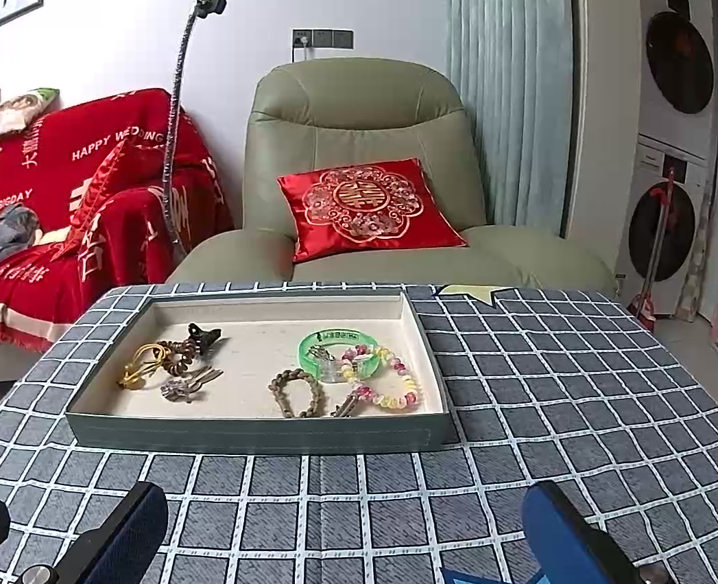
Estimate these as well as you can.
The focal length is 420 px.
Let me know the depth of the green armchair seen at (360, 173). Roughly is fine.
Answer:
Approx. 114 cm
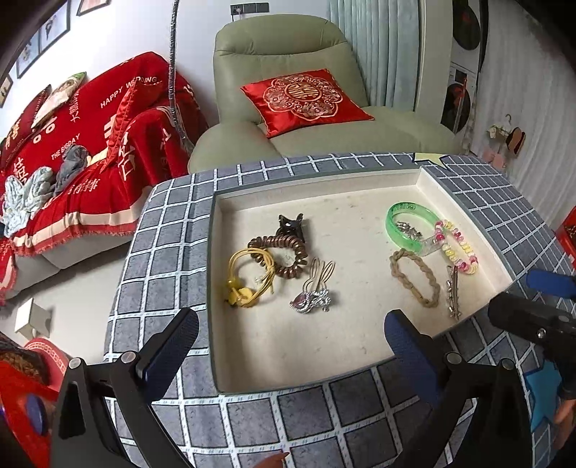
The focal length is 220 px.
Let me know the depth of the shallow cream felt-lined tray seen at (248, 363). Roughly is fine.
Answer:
Approx. 15 cm
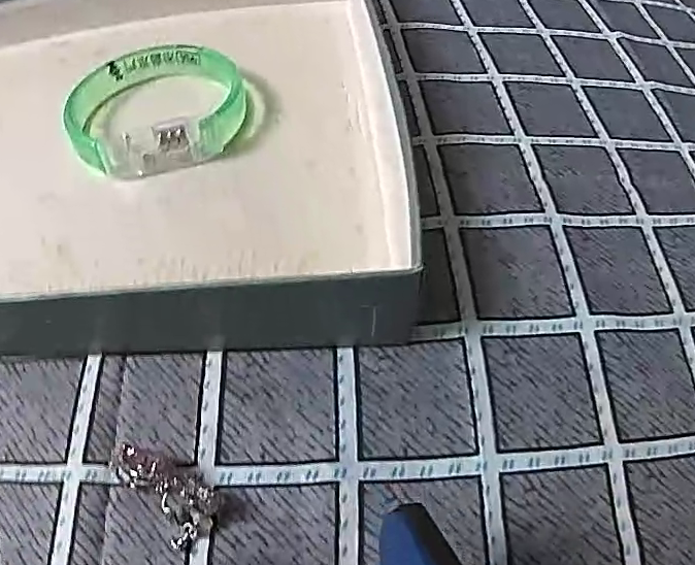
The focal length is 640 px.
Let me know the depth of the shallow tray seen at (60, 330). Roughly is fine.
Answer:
Approx. 17 cm
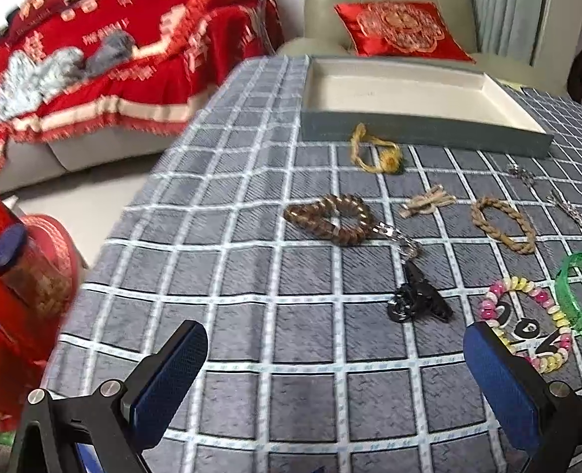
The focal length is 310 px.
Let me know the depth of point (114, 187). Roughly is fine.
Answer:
Approx. 122 cm
